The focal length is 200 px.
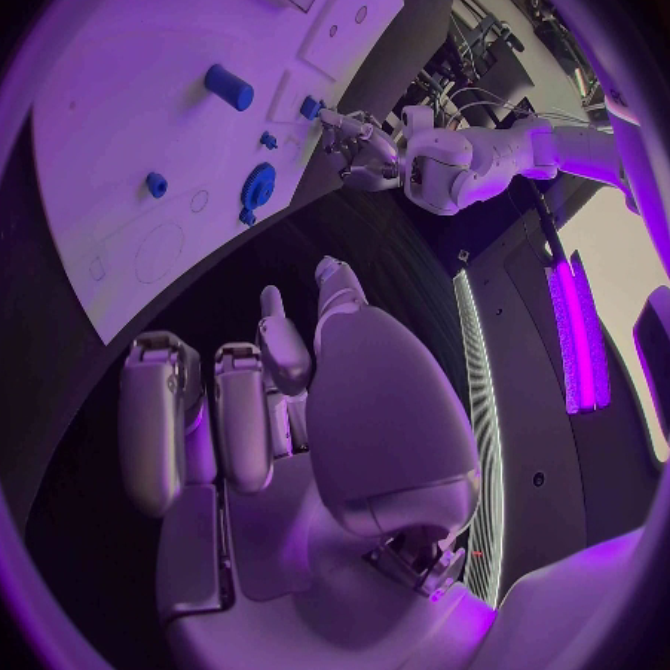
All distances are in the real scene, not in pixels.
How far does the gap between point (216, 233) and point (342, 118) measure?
0.709 feet

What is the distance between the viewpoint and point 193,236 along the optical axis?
0.633 feet

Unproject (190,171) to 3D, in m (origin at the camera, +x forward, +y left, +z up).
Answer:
(0.129, 0.129, 0.119)

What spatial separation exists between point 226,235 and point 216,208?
6.5 cm

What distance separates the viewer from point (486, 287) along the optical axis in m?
2.476

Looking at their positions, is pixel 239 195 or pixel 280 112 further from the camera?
pixel 239 195

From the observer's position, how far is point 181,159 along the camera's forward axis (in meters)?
0.111

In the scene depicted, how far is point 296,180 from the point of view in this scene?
1.149 ft

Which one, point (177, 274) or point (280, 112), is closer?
point (280, 112)

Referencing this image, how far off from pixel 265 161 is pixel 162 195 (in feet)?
0.551

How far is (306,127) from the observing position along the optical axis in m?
0.238

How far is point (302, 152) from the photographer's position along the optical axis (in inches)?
11.35

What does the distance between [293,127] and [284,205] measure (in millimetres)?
179

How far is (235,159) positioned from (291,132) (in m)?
0.102

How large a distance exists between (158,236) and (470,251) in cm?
378.6

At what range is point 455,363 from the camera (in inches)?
76.94

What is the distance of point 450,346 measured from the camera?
2.000 m

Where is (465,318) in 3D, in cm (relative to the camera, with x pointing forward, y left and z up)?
(263.9, -196.0, 19.1)

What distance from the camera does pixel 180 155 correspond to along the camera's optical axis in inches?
4.21

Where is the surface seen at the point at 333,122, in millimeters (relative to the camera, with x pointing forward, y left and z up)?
(216, -1, 234)
